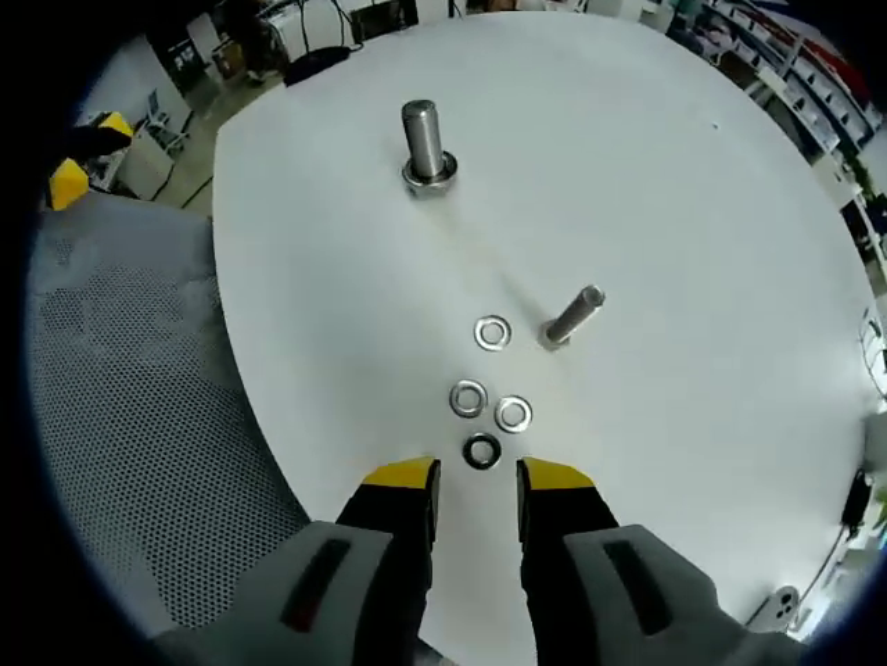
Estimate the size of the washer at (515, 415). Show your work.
Actual size ≈ 2.0 cm
Endpoints: (496, 406), (530, 423)
Size in pixels = √((530 − 496)² + (423 − 406)²) = 38 px
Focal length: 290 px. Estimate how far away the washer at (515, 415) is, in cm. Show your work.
Depth = focal length × actual size / size in pixels = 290 × 2.0 / 38 = 15.3 cm
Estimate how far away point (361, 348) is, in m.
0.159
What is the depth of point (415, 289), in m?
0.166
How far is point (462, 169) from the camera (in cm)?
18.9
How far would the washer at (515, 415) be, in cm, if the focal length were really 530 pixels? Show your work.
Depth = focal length × actual size / size in pixels = 530 × 2.0 / 38 = 27.9 cm
